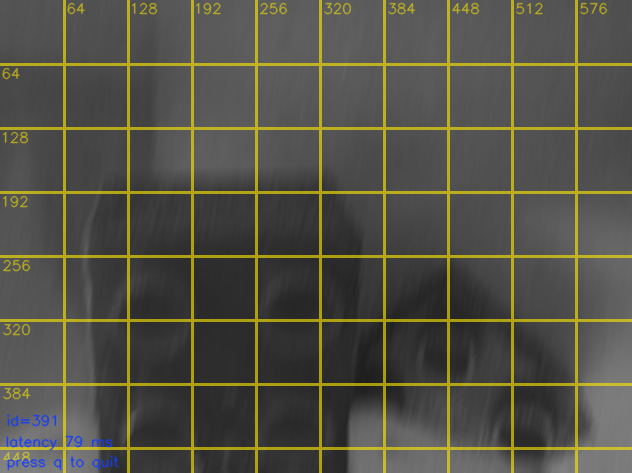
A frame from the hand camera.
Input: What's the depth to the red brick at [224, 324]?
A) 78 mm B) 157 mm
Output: A
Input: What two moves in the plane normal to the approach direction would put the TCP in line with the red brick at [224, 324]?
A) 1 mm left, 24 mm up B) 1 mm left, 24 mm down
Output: A
